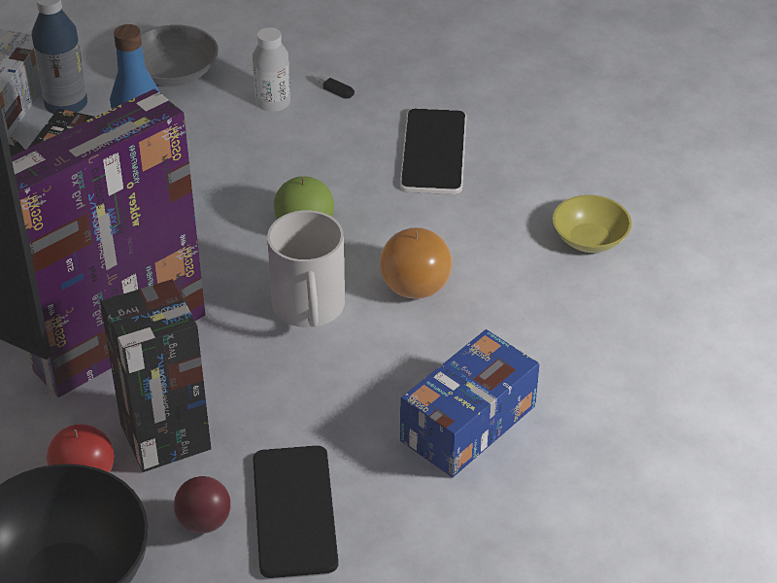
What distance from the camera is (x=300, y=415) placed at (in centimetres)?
175.2

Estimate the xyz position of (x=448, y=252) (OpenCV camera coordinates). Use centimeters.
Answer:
(6.8, -4.5, 185.4)

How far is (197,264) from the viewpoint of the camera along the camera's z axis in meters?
1.802

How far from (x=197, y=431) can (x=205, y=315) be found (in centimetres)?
20.7

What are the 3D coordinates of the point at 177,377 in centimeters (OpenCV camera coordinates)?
(-21.0, 8.5, 162.3)

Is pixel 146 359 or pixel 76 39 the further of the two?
pixel 76 39

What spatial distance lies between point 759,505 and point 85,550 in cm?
68.0

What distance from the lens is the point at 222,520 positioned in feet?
5.307

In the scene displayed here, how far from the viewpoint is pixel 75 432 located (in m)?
1.641

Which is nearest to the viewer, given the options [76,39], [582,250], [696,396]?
[696,396]

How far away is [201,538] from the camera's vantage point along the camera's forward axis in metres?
1.634

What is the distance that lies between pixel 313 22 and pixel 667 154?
541 millimetres

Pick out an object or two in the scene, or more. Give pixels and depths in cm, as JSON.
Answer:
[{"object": "phone", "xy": [294, 512], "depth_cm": 164.8}, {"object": "plug", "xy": [335, 86], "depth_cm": 215.0}]

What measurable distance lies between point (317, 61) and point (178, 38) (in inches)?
7.53

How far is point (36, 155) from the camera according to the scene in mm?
1605

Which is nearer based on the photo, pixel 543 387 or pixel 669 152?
pixel 543 387

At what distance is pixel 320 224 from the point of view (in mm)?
1844

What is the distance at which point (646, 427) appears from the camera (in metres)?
1.742
